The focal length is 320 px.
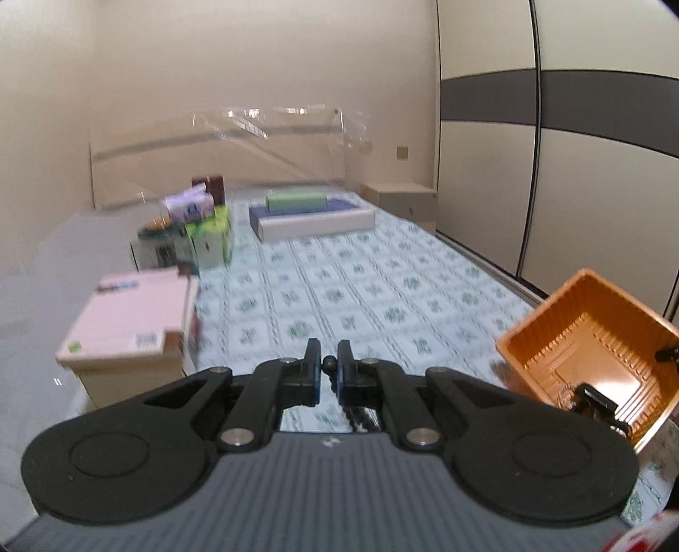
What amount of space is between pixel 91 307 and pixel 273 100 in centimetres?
165.7

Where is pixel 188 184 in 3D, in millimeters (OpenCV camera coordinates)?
(-818, -486, 1646)

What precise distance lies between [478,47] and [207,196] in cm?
171.7

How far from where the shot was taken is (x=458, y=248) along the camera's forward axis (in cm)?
192.0

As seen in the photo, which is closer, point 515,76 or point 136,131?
point 515,76

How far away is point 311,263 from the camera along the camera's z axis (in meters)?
0.75

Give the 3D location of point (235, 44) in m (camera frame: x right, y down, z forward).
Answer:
(-0.559, -1.322, 1.452)

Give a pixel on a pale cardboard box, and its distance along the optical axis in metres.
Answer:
(132, 323), 0.337 metres

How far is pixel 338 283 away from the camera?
0.66m

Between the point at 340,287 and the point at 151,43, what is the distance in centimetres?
187.2

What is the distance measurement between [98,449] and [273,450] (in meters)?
0.04

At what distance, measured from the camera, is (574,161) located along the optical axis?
101.0cm

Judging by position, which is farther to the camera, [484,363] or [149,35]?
[149,35]

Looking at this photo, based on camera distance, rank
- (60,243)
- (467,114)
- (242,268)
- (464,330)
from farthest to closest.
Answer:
(467,114), (60,243), (242,268), (464,330)

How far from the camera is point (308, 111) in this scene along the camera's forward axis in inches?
66.91

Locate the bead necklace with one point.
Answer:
(329, 364)

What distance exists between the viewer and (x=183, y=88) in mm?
1473

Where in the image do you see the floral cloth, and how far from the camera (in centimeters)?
(340,289), 64.1 centimeters

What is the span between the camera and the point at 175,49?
1.36 metres

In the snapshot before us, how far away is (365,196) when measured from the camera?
6.265 ft
